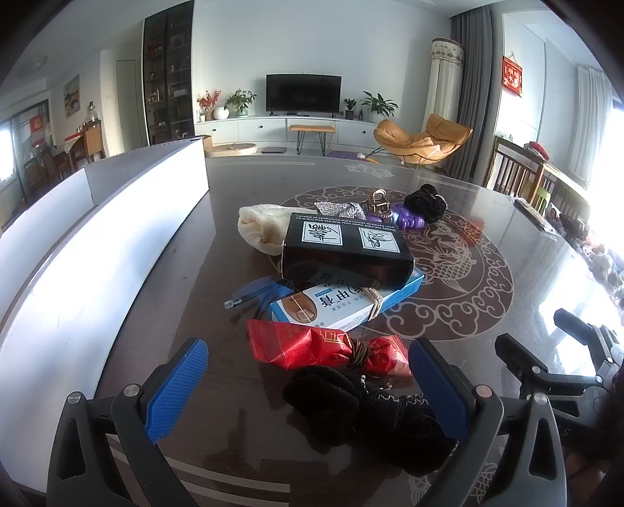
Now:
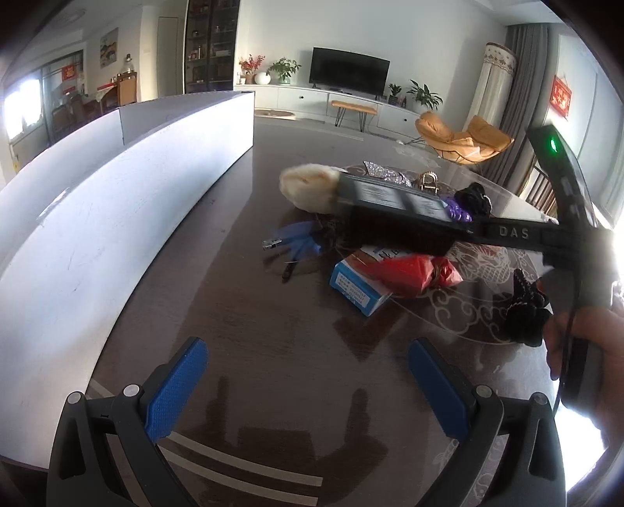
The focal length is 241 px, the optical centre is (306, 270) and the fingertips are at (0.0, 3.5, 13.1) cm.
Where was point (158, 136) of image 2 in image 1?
[122, 195]
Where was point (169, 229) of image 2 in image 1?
[139, 282]
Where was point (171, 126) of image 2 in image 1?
[133, 184]
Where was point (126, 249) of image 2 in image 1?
[104, 304]
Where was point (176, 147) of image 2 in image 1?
[138, 204]
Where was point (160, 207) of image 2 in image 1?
[128, 264]
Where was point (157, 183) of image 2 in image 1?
[125, 241]
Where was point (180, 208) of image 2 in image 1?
[146, 261]
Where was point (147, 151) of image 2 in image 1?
[113, 211]
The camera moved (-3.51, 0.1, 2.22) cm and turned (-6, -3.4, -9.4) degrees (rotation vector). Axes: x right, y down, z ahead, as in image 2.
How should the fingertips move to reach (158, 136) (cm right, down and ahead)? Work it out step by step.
In image 1: (122, 195)
Lens distortion: too large to triangulate
Depth by eye: about 14.1 cm
Right of the camera: about -11.6 cm
Down from the camera: about -10.6 cm
Offset = (right, down, depth) - fingertips = (-11.6, -10.6, 14.1) - (0.0, 3.5, 13.1) = (-11.6, -14.1, 1.0) cm
Between the fingers? no
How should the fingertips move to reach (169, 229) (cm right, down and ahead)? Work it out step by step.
In image 1: (139, 282)
Lens distortion: too large to triangulate
Depth by eye: about 20.8 cm
Right of the camera: about -13.6 cm
Down from the camera: about -4.1 cm
Offset = (right, down, depth) - fingertips = (-13.6, -4.1, 20.8) - (0.0, 3.5, 13.1) = (-13.6, -7.6, 7.7) cm
Between the fingers? no
